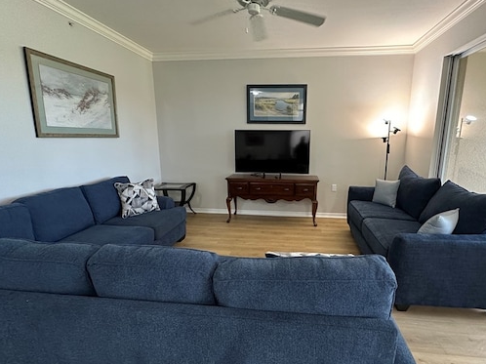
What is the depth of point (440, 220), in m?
1.98
